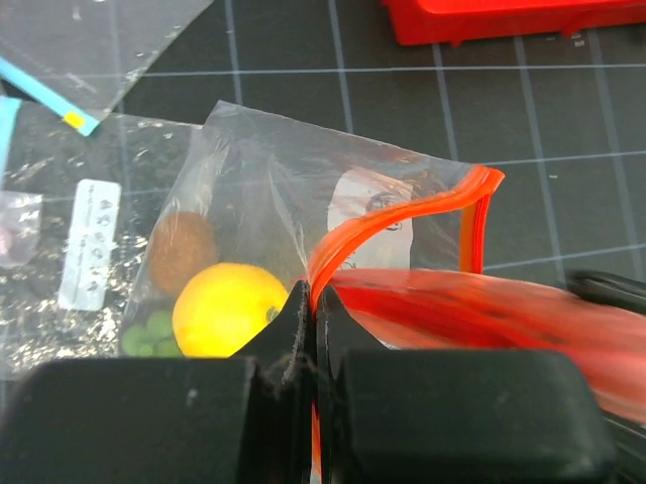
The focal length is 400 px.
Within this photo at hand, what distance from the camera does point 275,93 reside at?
0.377 metres

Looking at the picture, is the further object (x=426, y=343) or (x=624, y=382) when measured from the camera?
(x=426, y=343)

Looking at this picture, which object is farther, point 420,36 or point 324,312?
point 420,36

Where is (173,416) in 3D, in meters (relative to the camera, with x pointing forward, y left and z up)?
(0.031, 0.012, -0.014)

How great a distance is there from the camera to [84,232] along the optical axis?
1.076 feet

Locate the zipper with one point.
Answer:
[432,201]

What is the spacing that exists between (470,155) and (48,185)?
1.295ft

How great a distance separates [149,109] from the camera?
0.351 metres

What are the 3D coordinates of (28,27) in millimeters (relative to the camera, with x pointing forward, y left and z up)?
(336, 252, 185)

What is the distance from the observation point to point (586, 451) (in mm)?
29

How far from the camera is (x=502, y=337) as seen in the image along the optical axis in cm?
12.0

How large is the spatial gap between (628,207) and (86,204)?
0.562 m

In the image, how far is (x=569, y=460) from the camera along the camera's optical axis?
29 millimetres

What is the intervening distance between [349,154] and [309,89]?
7.5 centimetres

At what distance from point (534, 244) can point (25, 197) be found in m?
0.476

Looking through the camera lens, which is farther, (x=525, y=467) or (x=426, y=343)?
(x=426, y=343)

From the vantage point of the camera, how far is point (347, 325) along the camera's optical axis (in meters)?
0.101

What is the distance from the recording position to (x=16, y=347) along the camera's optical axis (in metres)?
0.309
